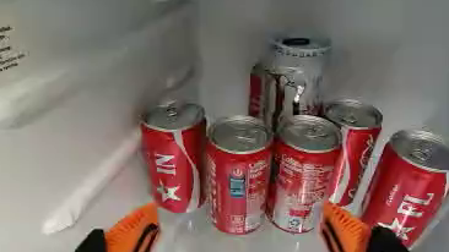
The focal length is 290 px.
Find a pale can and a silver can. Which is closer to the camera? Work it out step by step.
Pale can: pixel (238, 162), depth ≈ 22.2 cm
Silver can: pixel (295, 65), depth ≈ 25.5 cm
Depths: 22.2 < 25.5
Closer to the camera: pale can
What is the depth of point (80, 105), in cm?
19.9
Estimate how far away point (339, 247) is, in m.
0.156
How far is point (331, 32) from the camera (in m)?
0.338
